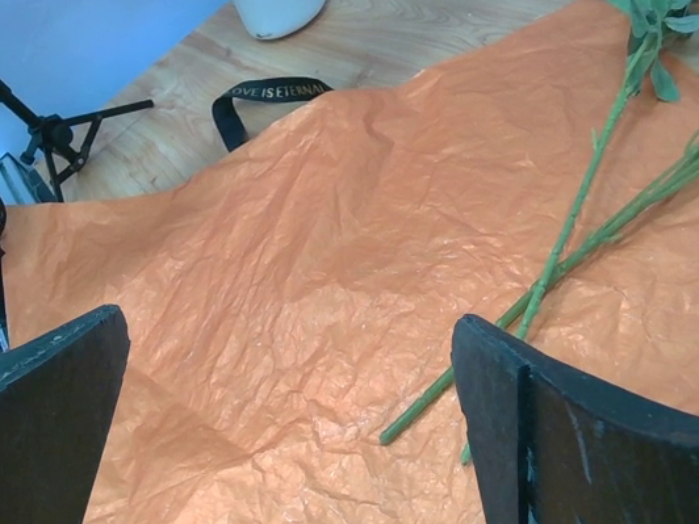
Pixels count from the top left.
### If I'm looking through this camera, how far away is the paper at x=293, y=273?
40.3cm

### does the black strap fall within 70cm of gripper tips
yes

